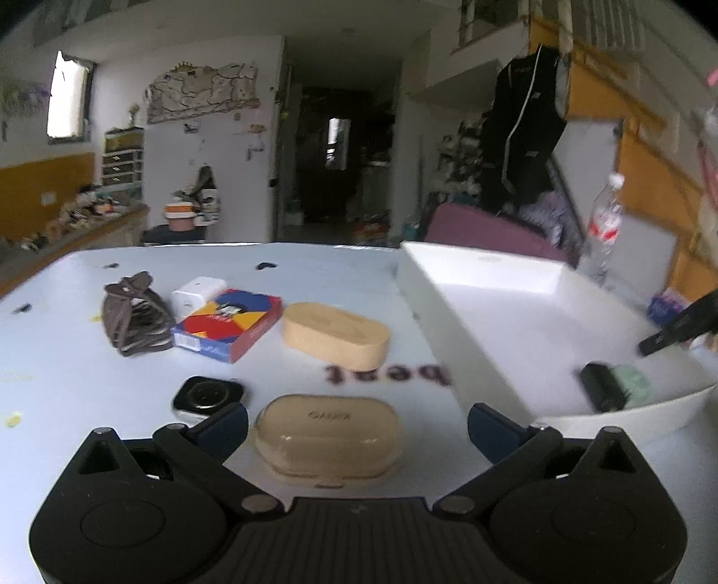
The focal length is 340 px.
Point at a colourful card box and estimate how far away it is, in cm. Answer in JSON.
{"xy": [229, 325], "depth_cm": 25.4}
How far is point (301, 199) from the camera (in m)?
4.144
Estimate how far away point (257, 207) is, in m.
2.522
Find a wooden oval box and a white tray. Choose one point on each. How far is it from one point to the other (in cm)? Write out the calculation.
Wooden oval box: at (335, 335), depth: about 24.9 cm
White tray: at (449, 324), depth: about 25.3 cm
Difference across the image: about 8.7 cm
Depth difference = 25.3 - 24.9 = 0.4 cm
Total distance = sqrt(difference across the image^2 + depth difference^2) = sqrt(8.7^2 + 0.4^2) = 8.7 cm
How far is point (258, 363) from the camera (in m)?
0.247
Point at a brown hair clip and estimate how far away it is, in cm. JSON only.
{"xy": [135, 315], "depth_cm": 23.7}
